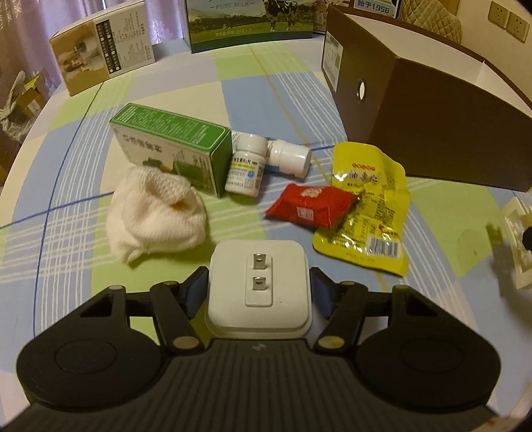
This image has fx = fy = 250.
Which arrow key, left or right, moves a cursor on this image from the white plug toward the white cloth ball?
left
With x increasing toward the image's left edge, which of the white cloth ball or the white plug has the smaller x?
the white plug
